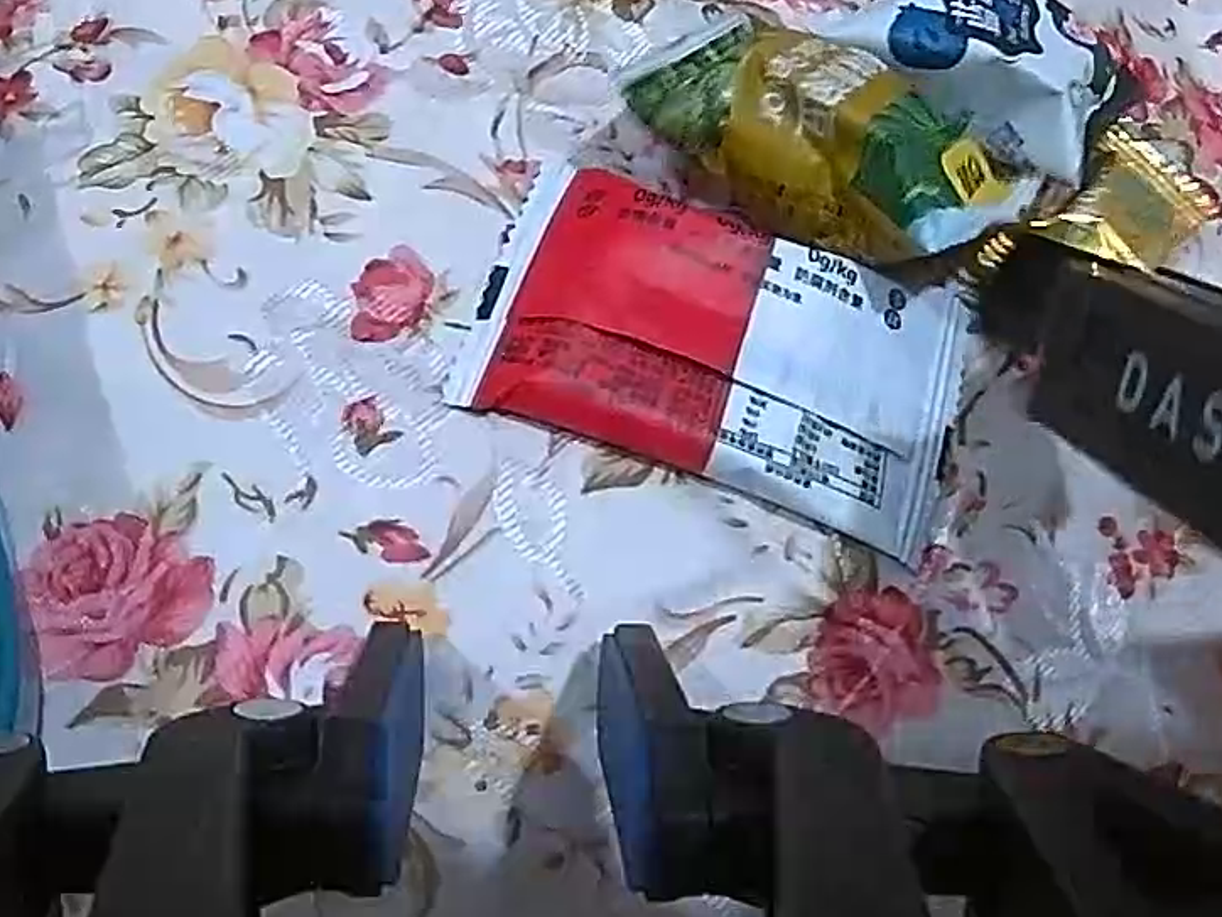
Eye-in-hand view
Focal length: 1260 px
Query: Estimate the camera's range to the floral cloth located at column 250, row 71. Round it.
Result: 8 in.
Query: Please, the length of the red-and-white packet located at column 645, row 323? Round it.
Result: 3 in.
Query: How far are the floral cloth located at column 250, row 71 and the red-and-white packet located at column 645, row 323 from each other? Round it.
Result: 3 in.
